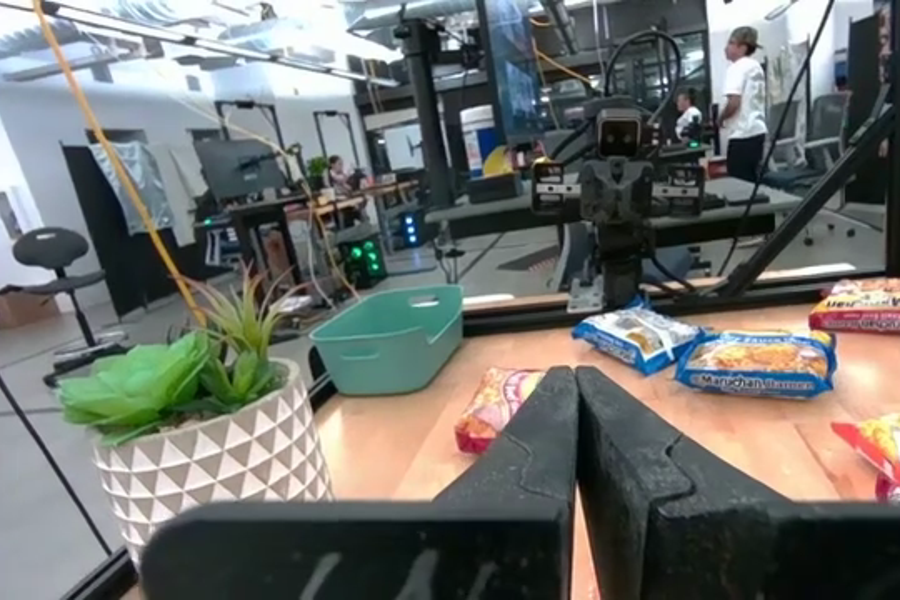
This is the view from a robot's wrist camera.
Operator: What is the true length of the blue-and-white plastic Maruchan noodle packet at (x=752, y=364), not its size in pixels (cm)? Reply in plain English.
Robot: Somewhere around 13.4 cm.
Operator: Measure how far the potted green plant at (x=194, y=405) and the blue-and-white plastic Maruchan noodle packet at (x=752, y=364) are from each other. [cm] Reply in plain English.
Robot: I get 43.6 cm.
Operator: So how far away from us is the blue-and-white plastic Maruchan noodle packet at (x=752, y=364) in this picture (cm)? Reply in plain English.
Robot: It's 48.4 cm away.
